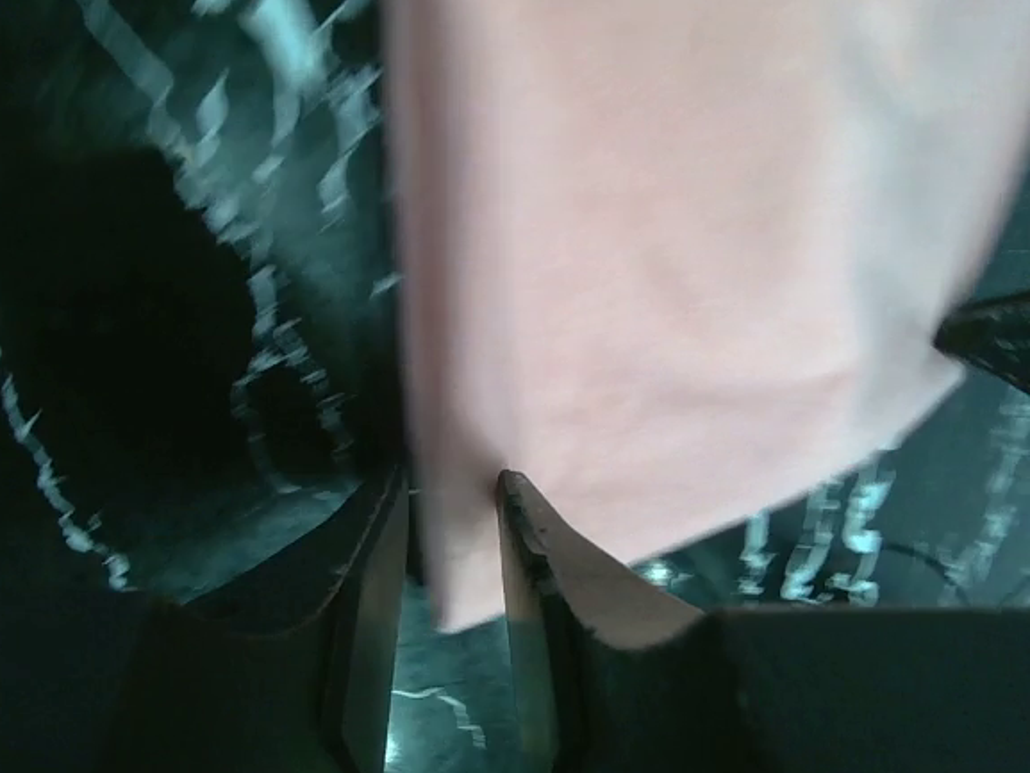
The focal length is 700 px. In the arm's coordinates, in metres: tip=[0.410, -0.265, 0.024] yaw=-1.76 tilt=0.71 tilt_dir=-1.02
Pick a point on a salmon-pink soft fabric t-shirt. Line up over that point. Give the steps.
Salmon-pink soft fabric t-shirt: pixel (702, 195)
Spot straight below the gripper: (447, 484)
Error right in the picture ~ 0.062 m
Error up in the picture ~ 0.058 m
Picture right, in the arm's axes = (cos(yaw), sin(yaw)) = (cos(-1.76), sin(-1.76)) = (-0.188, -0.982)
Picture up, in the arm's axes = (-sin(yaw), cos(yaw)) = (0.982, -0.188)
Move = error right * picture right + error up * picture up = 0.062 * (-0.188, -0.982) + 0.058 * (0.982, -0.188) = (0.045, -0.072) m
Goal = tip + move = (0.410, -0.265) + (0.045, -0.072) = (0.455, -0.337) m
Distance to move = sqrt(0.045**2 + (-0.072)**2) = 0.085 m
Lined up before moving (within 0.02 m)? 0.085 >= 0.02, so no
